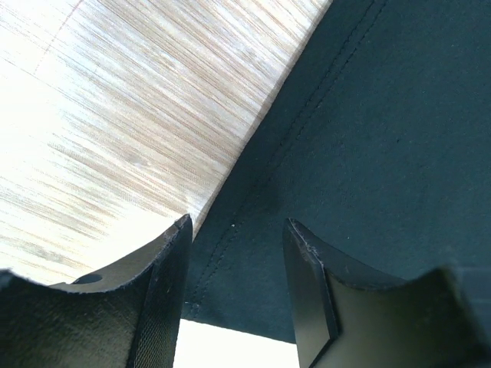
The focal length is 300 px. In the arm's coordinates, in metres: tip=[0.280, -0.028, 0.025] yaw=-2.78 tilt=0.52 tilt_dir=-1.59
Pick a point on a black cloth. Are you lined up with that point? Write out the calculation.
Black cloth: at (369, 149)
Where the gripper would land: (233, 209)
Gap right in the image ≈ 0.076 m
Gap up in the image ≈ 0.030 m
Image right, in the arm's axes = (cos(yaw), sin(yaw)) = (cos(-2.78), sin(-2.78)) = (-0.935, -0.354)
Image up, in the arm's axes = (-sin(yaw), cos(yaw)) = (0.354, -0.935)
Move = gap right × image right + gap up × image up = 0.076 × (-0.935, -0.354) + 0.030 × (0.354, -0.935) = (-0.060, -0.055) m
Target = tip + move = (0.280, -0.028) + (-0.060, -0.055) = (0.220, -0.083) m
Length of the move = √((-0.060)² + (-0.055)²) = 0.081 m
Lined up (within 0.02 m)? 0.081 ≥ 0.02, so no
